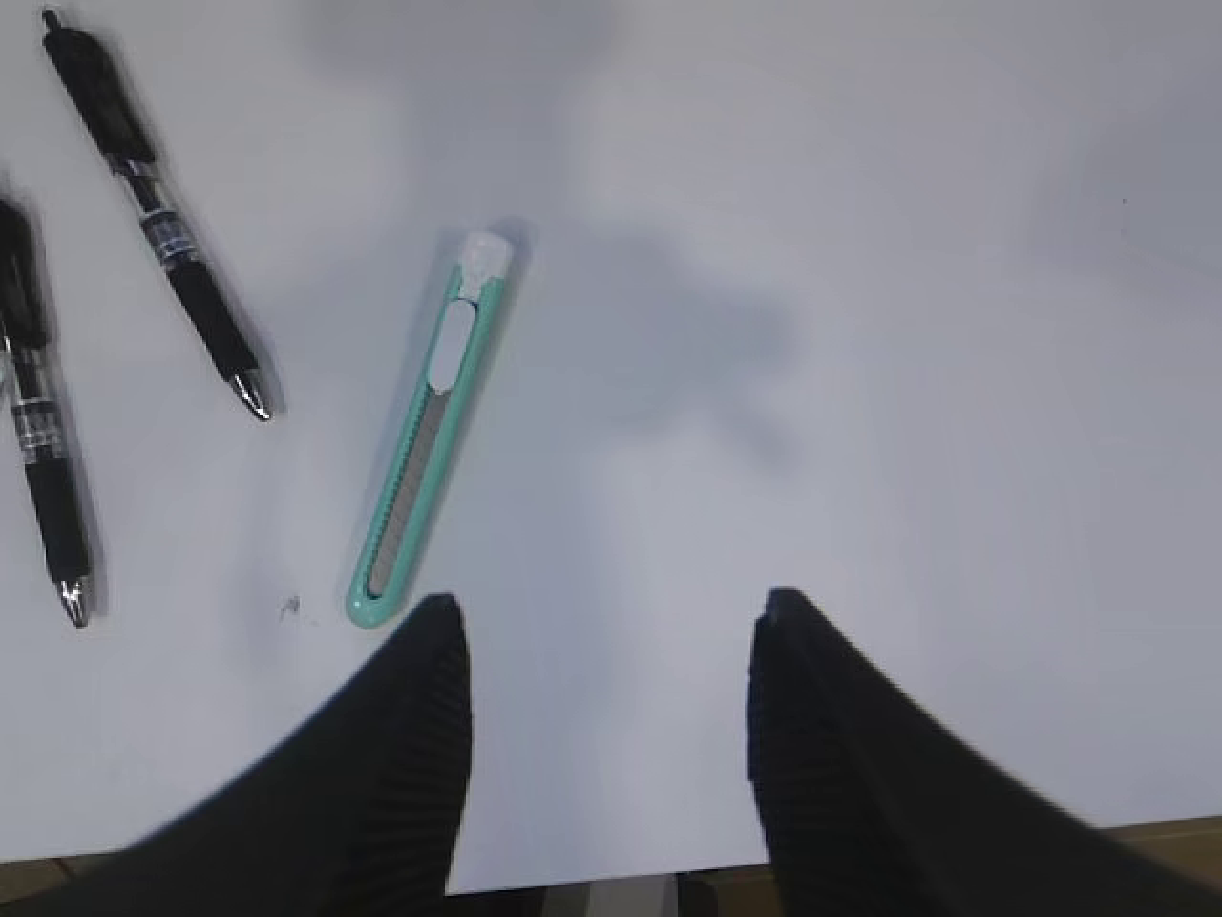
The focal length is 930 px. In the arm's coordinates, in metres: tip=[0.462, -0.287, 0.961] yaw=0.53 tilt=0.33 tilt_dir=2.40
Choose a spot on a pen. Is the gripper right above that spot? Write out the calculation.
Pen: at (23, 325)
Where the gripper would land: (652, 442)
Gap right in the picture: about -0.199 m
Gap up in the picture: about 0.038 m
Picture right, in the arm's axes = (cos(yaw), sin(yaw)) = (cos(0.53), sin(0.53)) = (0.863, 0.506)
Picture up, in the arm's axes = (-sin(yaw), cos(yaw)) = (-0.506, 0.863)
Move = gap right * picture right + gap up * picture up = -0.199 * (0.863, 0.506) + 0.038 * (-0.506, 0.863) = (-0.191, -0.068) m
New position = tip + move = (0.462, -0.287) + (-0.191, -0.068) = (0.271, -0.355) m
Length of the move = sqrt((-0.191)^2 + (-0.068)^2) = 0.203 m
Lined up (within 0.02 m)? 0.203 >= 0.02, so no
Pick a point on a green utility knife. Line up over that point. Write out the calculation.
Green utility knife: at (396, 535)
Where the gripper would land: (652, 442)
Gap right in the picture: about -0.079 m
Gap up in the picture: about -0.028 m
Picture right, in the arm's axes = (cos(yaw), sin(yaw)) = (cos(0.53), sin(0.53)) = (0.863, 0.506)
Picture up, in the arm's axes = (-sin(yaw), cos(yaw)) = (-0.506, 0.863)
Move = gap right * picture right + gap up * picture up = -0.079 * (0.863, 0.506) + (-0.028) * (-0.506, 0.863) = (-0.054, -0.064) m
New position = tip + move = (0.462, -0.287) + (-0.054, -0.064) = (0.408, -0.351) m
Length of the move = sqrt((-0.054)^2 + (-0.064)^2) = 0.084 m
Already lined up (within 0.02 m)? 0.084 >= 0.02, so no
